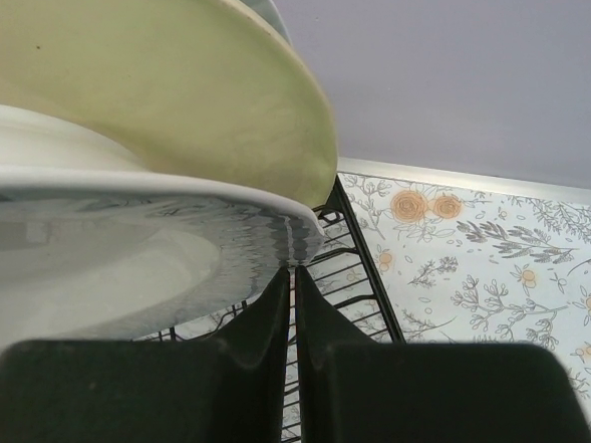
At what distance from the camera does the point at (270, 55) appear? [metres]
0.120 m

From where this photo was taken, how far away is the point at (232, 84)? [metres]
0.125 m

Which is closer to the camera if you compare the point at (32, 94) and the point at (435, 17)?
The point at (32, 94)

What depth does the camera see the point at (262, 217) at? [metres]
0.102 m

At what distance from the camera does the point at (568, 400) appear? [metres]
0.031 m

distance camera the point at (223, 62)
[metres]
0.119 m

